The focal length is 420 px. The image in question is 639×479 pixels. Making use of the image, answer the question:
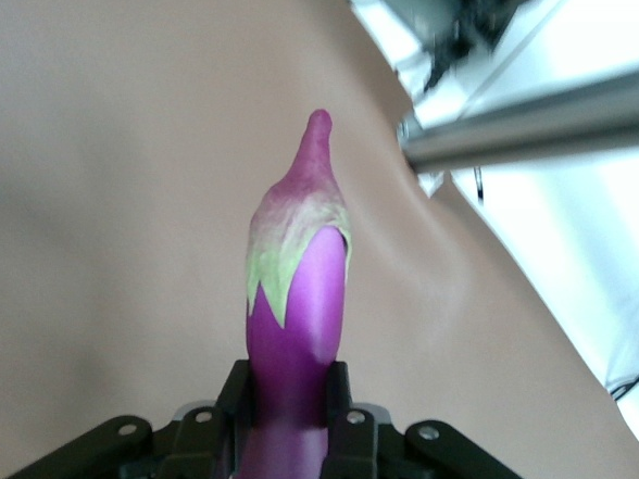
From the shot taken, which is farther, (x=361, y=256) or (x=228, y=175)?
(x=361, y=256)

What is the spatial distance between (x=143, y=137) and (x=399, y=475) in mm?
290

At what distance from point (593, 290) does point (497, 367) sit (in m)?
0.148

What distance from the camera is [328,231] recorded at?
0.446 feet

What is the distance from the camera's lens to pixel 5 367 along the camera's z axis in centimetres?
28.1

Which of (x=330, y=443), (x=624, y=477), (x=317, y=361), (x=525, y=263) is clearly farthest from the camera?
(x=624, y=477)

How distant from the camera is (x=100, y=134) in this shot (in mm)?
300

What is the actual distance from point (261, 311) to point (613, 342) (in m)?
0.529

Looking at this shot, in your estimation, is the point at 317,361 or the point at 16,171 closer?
the point at 317,361

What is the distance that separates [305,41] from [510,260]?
0.321 meters

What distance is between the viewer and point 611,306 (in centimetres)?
49.7

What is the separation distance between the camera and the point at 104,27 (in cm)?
29.9

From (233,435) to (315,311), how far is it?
4.4 centimetres

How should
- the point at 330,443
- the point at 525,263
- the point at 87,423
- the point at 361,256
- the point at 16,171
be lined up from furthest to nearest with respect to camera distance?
the point at 525,263 → the point at 361,256 → the point at 87,423 → the point at 16,171 → the point at 330,443

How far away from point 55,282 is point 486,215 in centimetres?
40.4

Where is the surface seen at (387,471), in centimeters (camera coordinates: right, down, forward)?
(1.7, 6.0, 10.7)

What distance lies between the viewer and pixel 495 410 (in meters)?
0.467

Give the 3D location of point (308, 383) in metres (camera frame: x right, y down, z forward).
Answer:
(-0.004, 0.048, 0.140)

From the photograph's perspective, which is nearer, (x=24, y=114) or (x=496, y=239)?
(x=24, y=114)

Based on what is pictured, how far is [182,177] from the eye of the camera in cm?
32.5

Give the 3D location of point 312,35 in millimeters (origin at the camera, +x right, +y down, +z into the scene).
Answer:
(-6, -180, 371)

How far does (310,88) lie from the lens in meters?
0.372

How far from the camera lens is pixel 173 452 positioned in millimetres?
95
